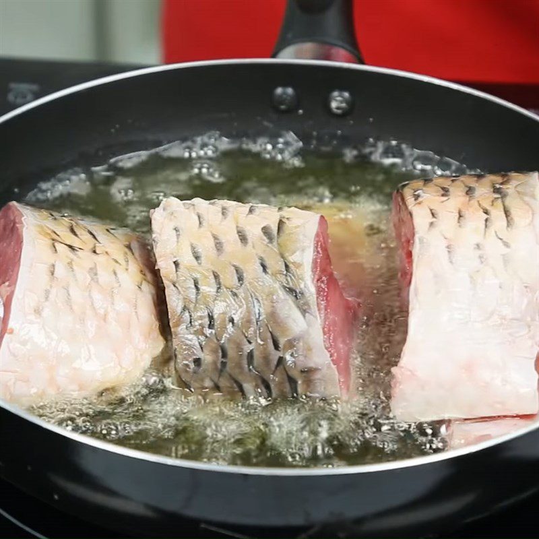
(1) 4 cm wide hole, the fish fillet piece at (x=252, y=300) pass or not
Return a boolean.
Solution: false
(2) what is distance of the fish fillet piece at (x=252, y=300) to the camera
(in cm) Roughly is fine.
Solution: 46
